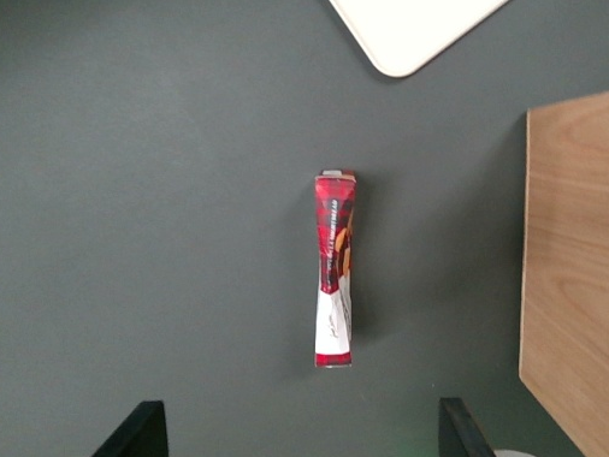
Q: red cookie box visible? Format: JSON
A: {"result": true}
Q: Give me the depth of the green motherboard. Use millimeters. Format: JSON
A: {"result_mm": null}
Q: More than 300 millimetres between the camera and pixel (347, 5)? Format: JSON
A: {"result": true}
Q: What's the distance to pixel (592, 23) from the camera position? Use millimeters. Format: JSON
A: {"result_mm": 531}
